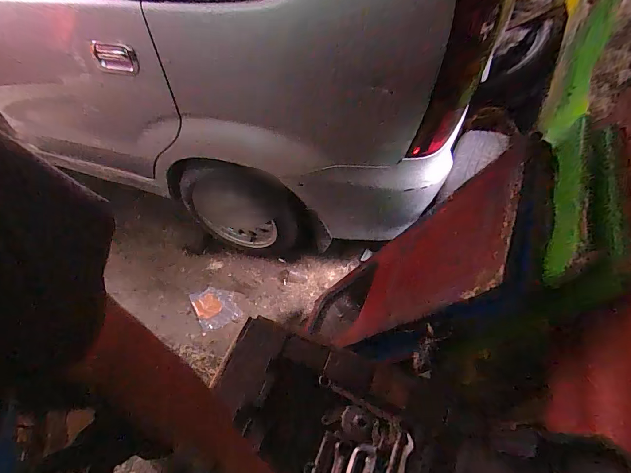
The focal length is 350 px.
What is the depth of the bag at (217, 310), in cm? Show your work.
Edge pixels: (195, 314), (237, 301)
True size ≈ 20.9 cm
Size in the image = √((237 − 195)² + (314 − 301)²) = 44 px
Distance from the camera = focal length × true size / size in the image = 350 × 20.9 / 44 = 166.2 cm
